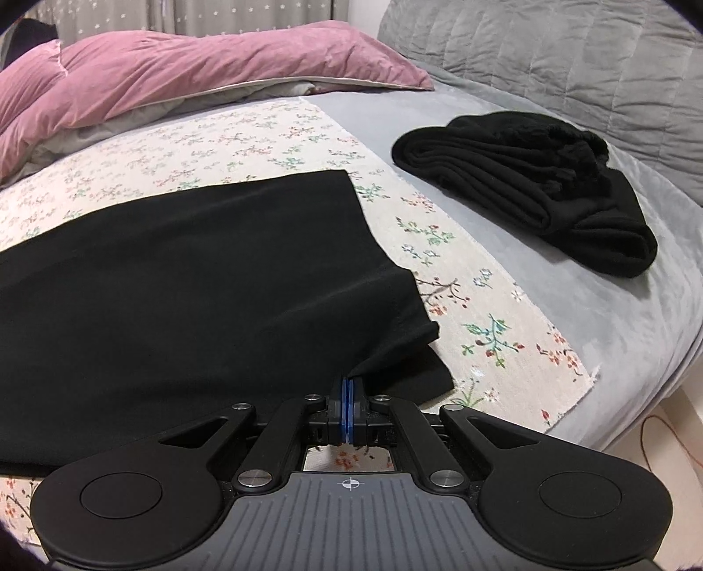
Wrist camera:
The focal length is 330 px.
Prompt: The surface at 174,523 further away than the folded black garment seen at 527,185?
Response: No

Prompt: Next: depth of the pants seen at 185,272 minus depth of the surface at 194,457. [cm] Answer in a sentence.
Response: Relative to the camera, the pants seen at 185,272 is deeper than the surface at 194,457 by 14.2 centimeters.

Prompt: Work out how far the surface at 202,138 is from the camera's viewpoint. [cm] Answer in a sentence.
Response: The distance between the lens and the surface at 202,138 is 45.0 centimeters.

Prompt: Between the surface at 537,99 and the surface at 588,191, which is nearer the lens? Answer in a sentence.
Response: When the surface at 588,191 and the surface at 537,99 are compared by distance to the camera, the closer is the surface at 588,191.

Prompt: Give an estimate of the distance between the folded black garment seen at 527,185 and the surface at 174,523. [cm] Answer in a sentence.
Response: The folded black garment seen at 527,185 and the surface at 174,523 are 31.8 centimeters apart.

